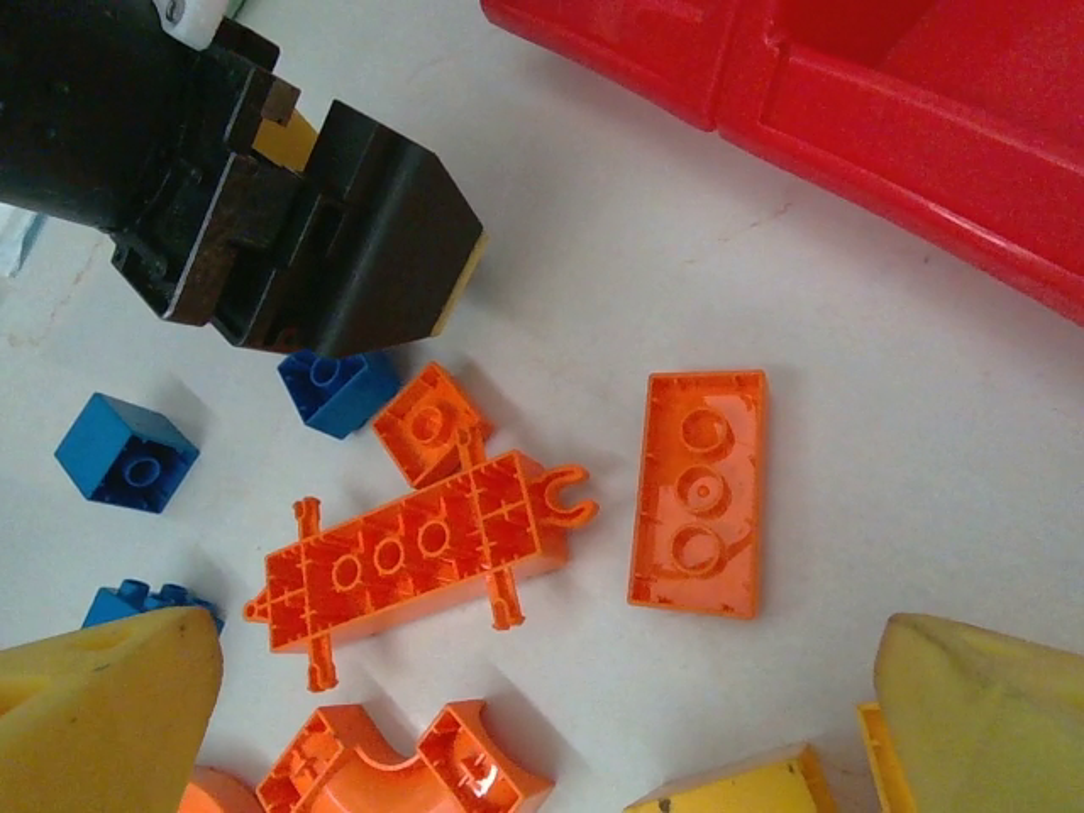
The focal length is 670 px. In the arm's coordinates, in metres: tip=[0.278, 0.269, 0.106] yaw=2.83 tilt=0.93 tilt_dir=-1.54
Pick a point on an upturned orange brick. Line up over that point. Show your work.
Upturned orange brick: pixel (698, 492)
Spot straight below the gripper: (693, 660)
Gap right in the image: about 0.007 m
Gap up in the image: about 0.042 m
Image right, in the arm's axes = (cos(yaw), sin(yaw)) = (cos(2.83), sin(2.83)) = (-0.952, 0.307)
Image up, in the arm's axes = (-sin(yaw), cos(yaw)) = (-0.307, -0.952)
Move = gap right * image right + gap up * image up = 0.007 * (-0.952, 0.307) + 0.042 * (-0.307, -0.952) = (-0.020, -0.038) m
Target = tip + move = (0.278, 0.269) + (-0.020, -0.038) = (0.258, 0.231) m
Distance to move = sqrt((-0.020)^2 + (-0.038)^2) = 0.043 m
Lined up before the move (within 0.02 m)? 0.043 >= 0.02, so no
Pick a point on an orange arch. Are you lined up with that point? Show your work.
Orange arch: pixel (409, 771)
Spot straight below the gripper: (693, 660)
Gap right in the image: about -0.080 m
Gap up in the image: about -0.029 m
Image right, in the arm's axes = (cos(yaw), sin(yaw)) = (cos(2.83), sin(2.83)) = (-0.952, 0.307)
Image up, in the arm's axes = (-sin(yaw), cos(yaw)) = (-0.307, -0.952)
Move = gap right * image right + gap up * image up = -0.080 * (-0.952, 0.307) + (-0.029) * (-0.307, -0.952) = (0.085, 0.003) m
Target = tip + move = (0.278, 0.269) + (0.085, 0.003) = (0.363, 0.272) m
Distance to move = sqrt(0.085^2 + 0.003^2) = 0.085 m
Lined up (within 0.02 m)? 0.085 >= 0.02, so no
